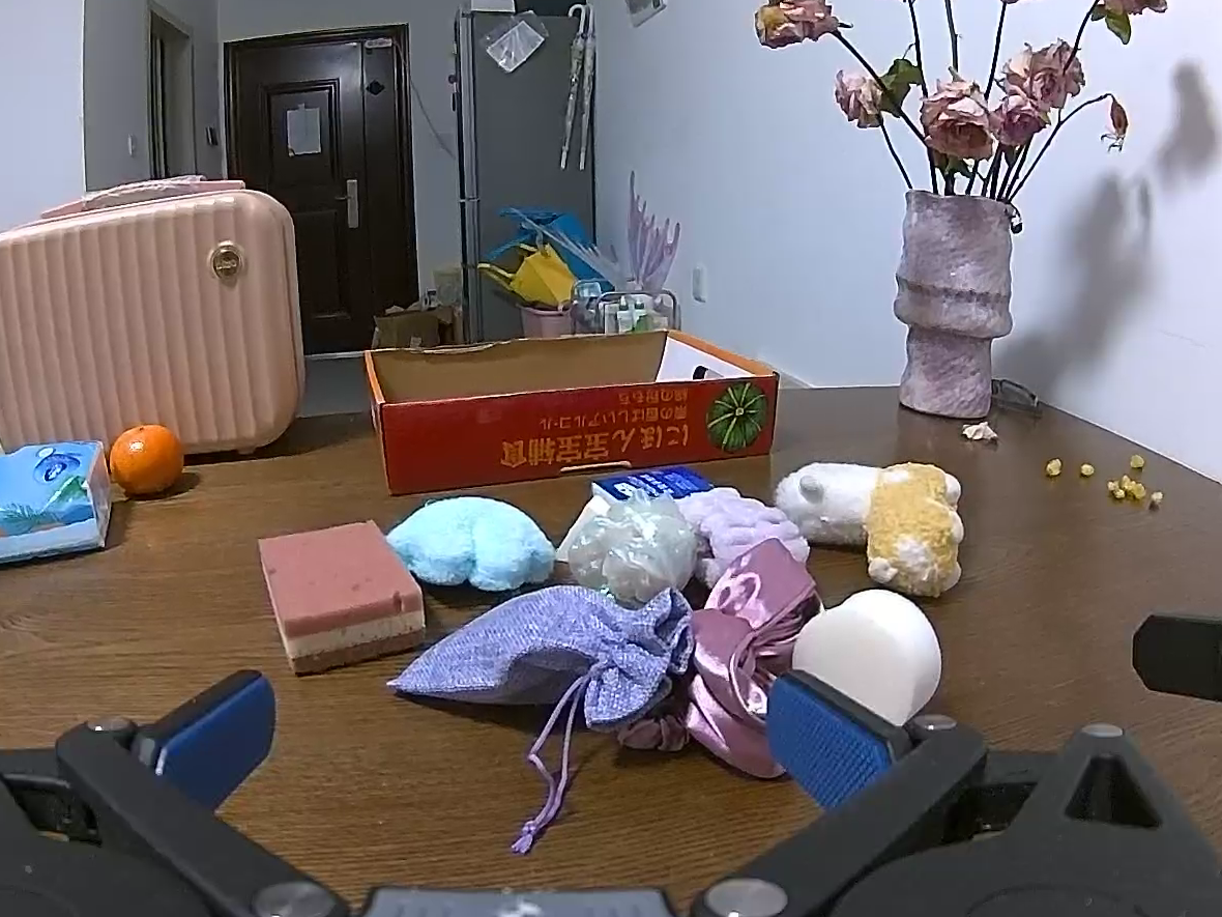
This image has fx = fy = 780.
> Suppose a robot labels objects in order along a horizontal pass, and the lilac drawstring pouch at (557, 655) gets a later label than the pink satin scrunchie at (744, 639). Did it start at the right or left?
Right
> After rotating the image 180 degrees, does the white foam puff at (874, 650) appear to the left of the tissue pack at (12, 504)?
Yes
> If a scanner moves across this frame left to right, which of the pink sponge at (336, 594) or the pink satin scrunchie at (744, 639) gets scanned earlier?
The pink sponge
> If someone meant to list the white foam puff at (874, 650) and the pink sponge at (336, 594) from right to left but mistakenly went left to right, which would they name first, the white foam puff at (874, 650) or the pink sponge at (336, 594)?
The pink sponge
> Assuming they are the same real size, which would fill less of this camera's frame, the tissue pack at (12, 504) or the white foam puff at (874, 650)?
The tissue pack
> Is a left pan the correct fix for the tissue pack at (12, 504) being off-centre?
Yes
